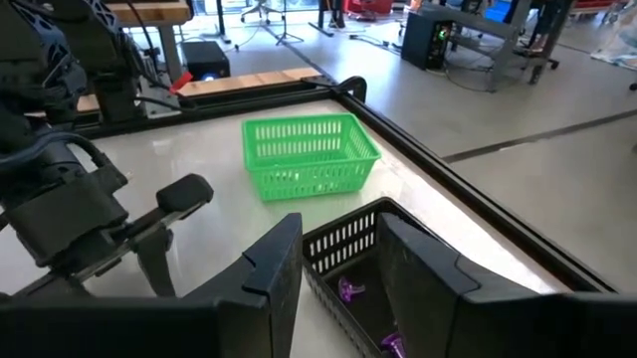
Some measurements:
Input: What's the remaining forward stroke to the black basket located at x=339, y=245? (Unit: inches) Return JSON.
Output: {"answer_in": 6.2}
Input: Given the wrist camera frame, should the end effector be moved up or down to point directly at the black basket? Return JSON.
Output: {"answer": "down"}
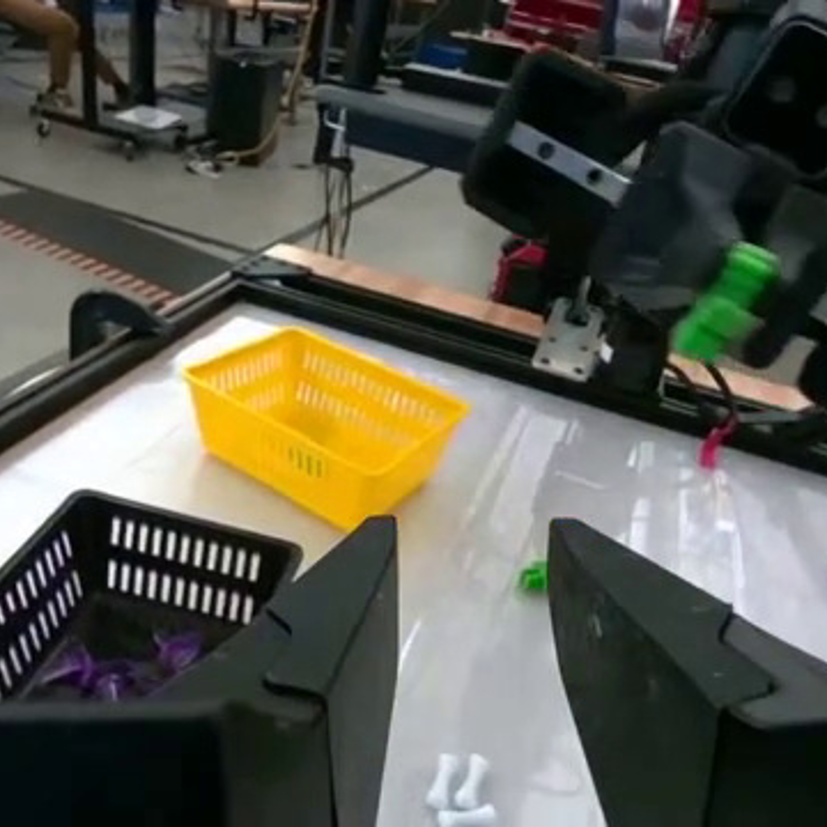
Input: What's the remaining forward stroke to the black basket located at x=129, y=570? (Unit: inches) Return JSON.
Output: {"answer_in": 8.3}
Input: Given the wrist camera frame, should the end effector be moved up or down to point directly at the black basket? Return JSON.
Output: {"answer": "down"}
